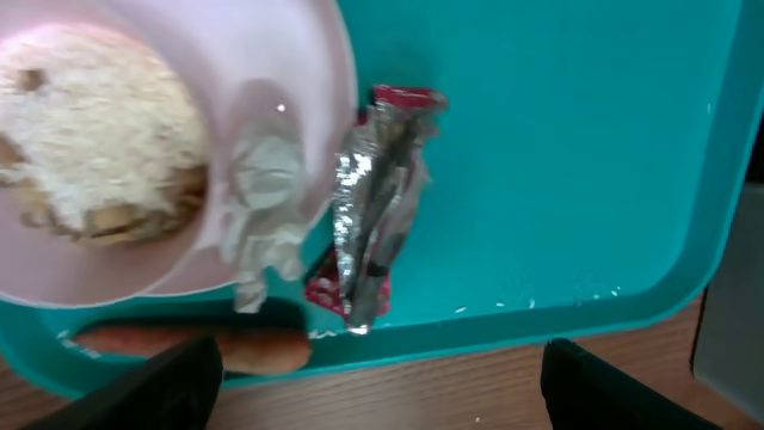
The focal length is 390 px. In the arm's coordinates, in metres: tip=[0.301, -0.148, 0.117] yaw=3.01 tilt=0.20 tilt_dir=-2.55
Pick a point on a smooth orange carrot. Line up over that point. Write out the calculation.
Smooth orange carrot: pixel (252, 350)
Where the gripper would land: (351, 227)
Gap right in the image ≈ -0.053 m
Gap up in the image ≈ -0.072 m
Image right, in the arm's axes = (cos(yaw), sin(yaw)) = (cos(3.01), sin(3.01)) = (-0.991, 0.131)
Image up, in the arm's axes = (-sin(yaw), cos(yaw)) = (-0.131, -0.991)
Move = gap right × image right + gap up × image up = -0.053 × (-0.991, 0.131) + (-0.072) × (-0.131, -0.991) = (0.062, 0.064) m
Goal = tip + move = (0.301, -0.148) + (0.062, 0.064) = (0.363, -0.084) m
Length of the move = √(0.062² + 0.064²) = 0.089 m
Lined up before moving (within 0.02 m)? 0.089 ≥ 0.02, so no
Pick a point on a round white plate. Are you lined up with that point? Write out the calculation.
Round white plate: pixel (240, 49)
Where the gripper would land: (351, 227)
Gap right in the image ≈ -0.048 m
Gap up in the image ≈ 0.077 m
Image right, in the arm's axes = (cos(yaw), sin(yaw)) = (cos(3.01), sin(3.01)) = (-0.991, 0.131)
Image up, in the arm's axes = (-sin(yaw), cos(yaw)) = (-0.131, -0.991)
Move = gap right × image right + gap up × image up = -0.048 × (-0.991, 0.131) + 0.077 × (-0.131, -0.991) = (0.037, -0.083) m
Goal = tip + move = (0.301, -0.148) + (0.037, -0.083) = (0.338, -0.231) m
Length of the move = √(0.037² + (-0.083)²) = 0.091 m
Lined up (within 0.02 m)? 0.091 ≥ 0.02, so no
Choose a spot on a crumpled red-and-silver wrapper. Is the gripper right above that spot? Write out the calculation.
Crumpled red-and-silver wrapper: pixel (376, 215)
Where the gripper would land: (351, 227)
Gap right in the image ≈ 0.010 m
Gap up in the image ≈ 0.007 m
Image right, in the arm's axes = (cos(yaw), sin(yaw)) = (cos(3.01), sin(3.01)) = (-0.991, 0.131)
Image up, in the arm's axes = (-sin(yaw), cos(yaw)) = (-0.131, -0.991)
Move = gap right × image right + gap up × image up = 0.010 × (-0.991, 0.131) + 0.007 × (-0.131, -0.991) = (-0.011, -0.006) m
Goal = tip + move = (0.301, -0.148) + (-0.011, -0.006) = (0.290, -0.154) m
Length of the move = √((-0.011)² + (-0.006)²) = 0.013 m
Lined up (within 0.02 m)? 0.013 < 0.02, so yes
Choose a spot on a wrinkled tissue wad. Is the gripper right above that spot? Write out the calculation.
Wrinkled tissue wad: pixel (265, 203)
Where the gripper would land: (351, 227)
Gap right in the image ≈ -0.038 m
Gap up in the image ≈ 0.013 m
Image right, in the arm's axes = (cos(yaw), sin(yaw)) = (cos(3.01), sin(3.01)) = (-0.991, 0.131)
Image up, in the arm's axes = (-sin(yaw), cos(yaw)) = (-0.131, -0.991)
Move = gap right × image right + gap up × image up = -0.038 × (-0.991, 0.131) + 0.013 × (-0.131, -0.991) = (0.036, -0.018) m
Goal = tip + move = (0.301, -0.148) + (0.036, -0.018) = (0.337, -0.166) m
Length of the move = √(0.036² + (-0.018)²) = 0.040 m
Lined up (within 0.02 m)? 0.040 ≥ 0.02, so no
